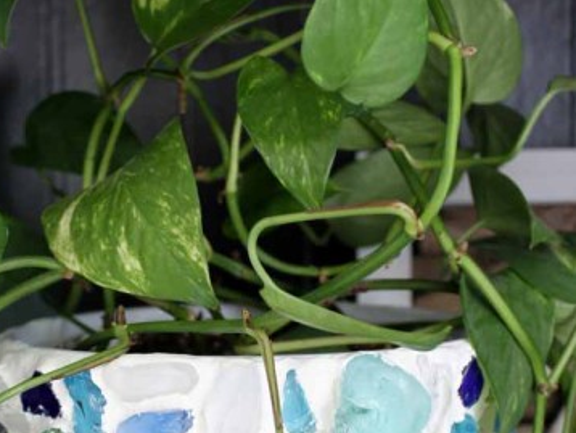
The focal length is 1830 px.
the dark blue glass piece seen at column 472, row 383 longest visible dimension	0.6 inches
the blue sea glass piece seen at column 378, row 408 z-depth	21.2 inches
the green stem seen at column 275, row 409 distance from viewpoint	20.2 inches
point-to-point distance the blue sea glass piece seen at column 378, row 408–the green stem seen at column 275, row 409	1.6 inches
